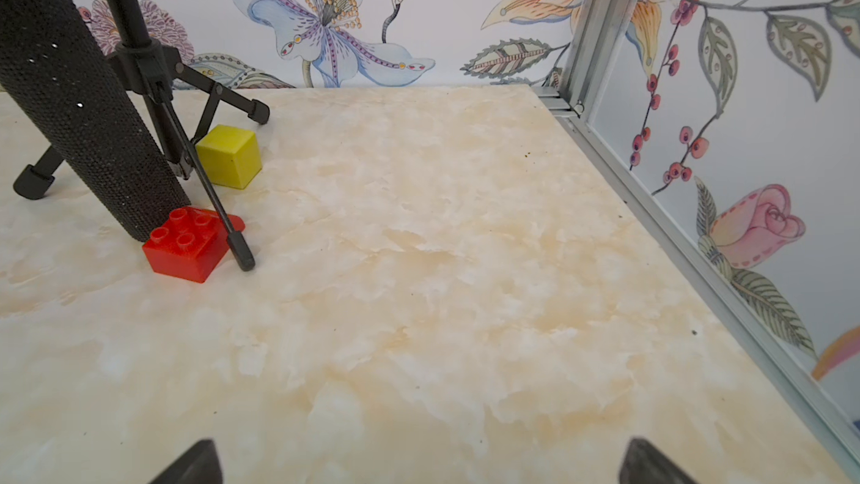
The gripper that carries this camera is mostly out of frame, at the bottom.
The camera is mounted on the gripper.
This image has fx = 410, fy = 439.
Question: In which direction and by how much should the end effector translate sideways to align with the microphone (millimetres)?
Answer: left: 153

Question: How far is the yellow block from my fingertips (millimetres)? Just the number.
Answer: 247

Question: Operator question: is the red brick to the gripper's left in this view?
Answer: yes

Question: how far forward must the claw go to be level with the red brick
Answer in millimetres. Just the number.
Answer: 134

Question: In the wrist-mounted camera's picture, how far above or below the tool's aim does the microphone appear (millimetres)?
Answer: up: 61

